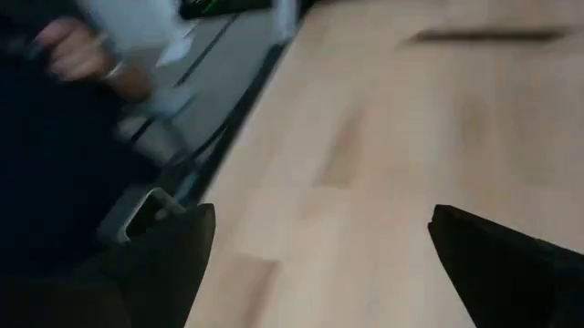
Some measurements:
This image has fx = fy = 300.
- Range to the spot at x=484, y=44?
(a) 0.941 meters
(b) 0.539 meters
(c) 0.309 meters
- c
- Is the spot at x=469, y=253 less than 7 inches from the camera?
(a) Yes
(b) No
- a
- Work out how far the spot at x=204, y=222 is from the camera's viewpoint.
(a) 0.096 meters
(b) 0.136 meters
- a
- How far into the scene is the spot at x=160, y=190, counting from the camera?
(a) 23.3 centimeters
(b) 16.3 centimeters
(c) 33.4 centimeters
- a
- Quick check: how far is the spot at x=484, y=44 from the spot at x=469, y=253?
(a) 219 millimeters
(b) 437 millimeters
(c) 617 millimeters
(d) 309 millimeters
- d
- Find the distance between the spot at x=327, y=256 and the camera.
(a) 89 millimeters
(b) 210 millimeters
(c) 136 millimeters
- b
